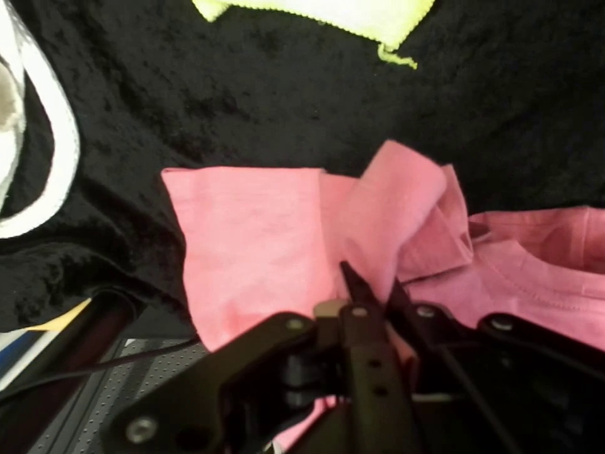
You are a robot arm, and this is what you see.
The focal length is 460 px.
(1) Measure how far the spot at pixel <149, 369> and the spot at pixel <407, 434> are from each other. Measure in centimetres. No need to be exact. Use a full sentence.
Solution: The real-world distance between the spot at pixel <149, 369> and the spot at pixel <407, 434> is approximately 128 centimetres.
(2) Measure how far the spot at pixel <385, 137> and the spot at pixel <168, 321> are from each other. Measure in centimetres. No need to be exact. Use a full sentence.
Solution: The real-world distance between the spot at pixel <385, 137> and the spot at pixel <168, 321> is approximately 19 centimetres.
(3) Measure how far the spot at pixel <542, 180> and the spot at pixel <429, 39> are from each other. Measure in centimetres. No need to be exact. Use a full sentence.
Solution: The real-world distance between the spot at pixel <542, 180> and the spot at pixel <429, 39> is approximately 9 centimetres.
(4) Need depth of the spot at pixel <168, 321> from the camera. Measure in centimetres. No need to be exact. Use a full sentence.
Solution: The distance from the camera to the spot at pixel <168, 321> is 31 centimetres.
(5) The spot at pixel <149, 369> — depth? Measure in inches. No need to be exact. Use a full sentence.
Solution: From the viewpoint of this photo, the spot at pixel <149, 369> is 48 inches away.
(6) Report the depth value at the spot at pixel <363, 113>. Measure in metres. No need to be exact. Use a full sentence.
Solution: The camera sees the spot at pixel <363, 113> at a depth of 0.25 metres.
